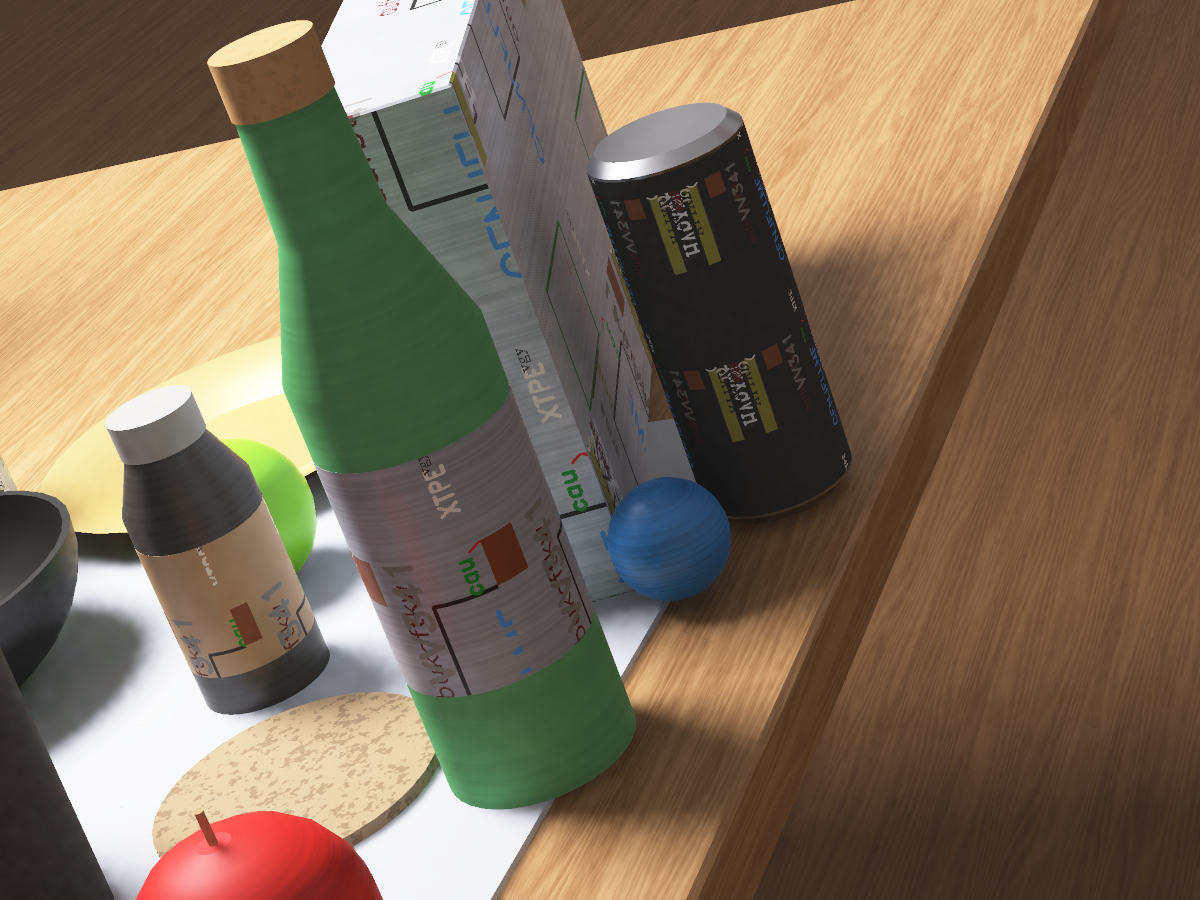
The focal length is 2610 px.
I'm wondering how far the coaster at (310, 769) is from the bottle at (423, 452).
about 148 mm
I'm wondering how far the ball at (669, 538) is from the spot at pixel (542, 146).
about 172 mm
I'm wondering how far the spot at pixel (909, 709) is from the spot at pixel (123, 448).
about 1231 mm
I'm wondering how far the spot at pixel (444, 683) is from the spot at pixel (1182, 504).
about 1485 mm
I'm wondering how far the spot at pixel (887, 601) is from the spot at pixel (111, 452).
about 1144 mm
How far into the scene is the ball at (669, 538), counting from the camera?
about 822 mm
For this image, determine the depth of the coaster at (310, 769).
about 817 mm
